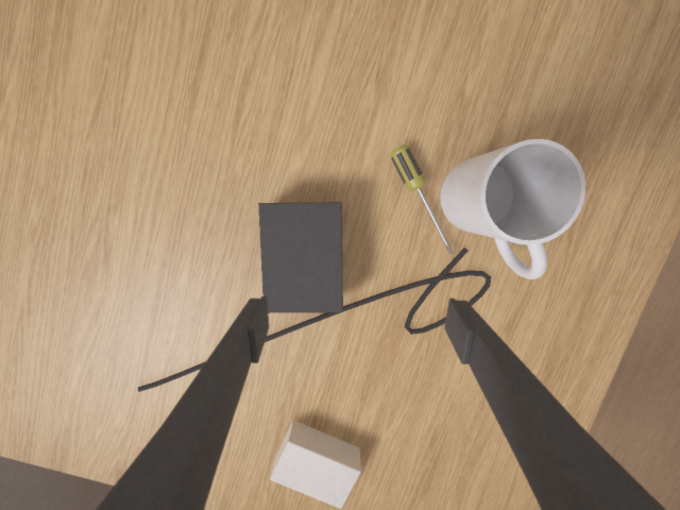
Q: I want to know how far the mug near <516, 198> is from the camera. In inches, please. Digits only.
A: 12.2
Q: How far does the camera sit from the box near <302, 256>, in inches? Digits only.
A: 11.1
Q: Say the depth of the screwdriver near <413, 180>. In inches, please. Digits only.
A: 11.9
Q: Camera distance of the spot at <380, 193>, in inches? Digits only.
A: 12.7
